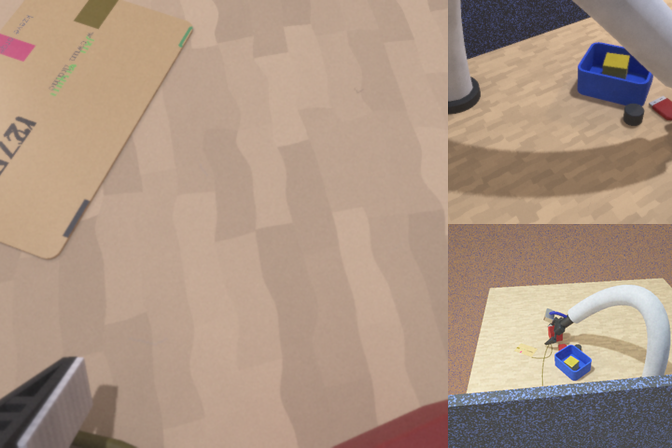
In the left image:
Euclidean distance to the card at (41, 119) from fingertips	110 millimetres
